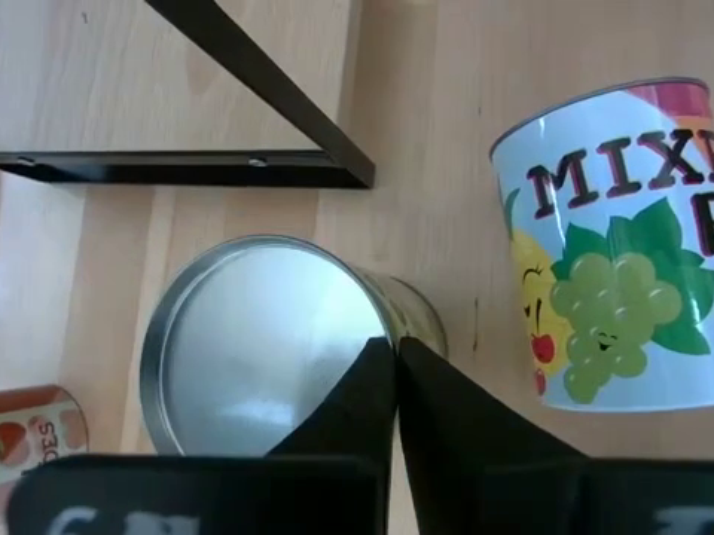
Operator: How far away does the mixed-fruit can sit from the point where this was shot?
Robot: 125 mm
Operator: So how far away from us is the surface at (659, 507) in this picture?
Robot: 36 mm
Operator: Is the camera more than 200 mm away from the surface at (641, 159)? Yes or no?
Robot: no
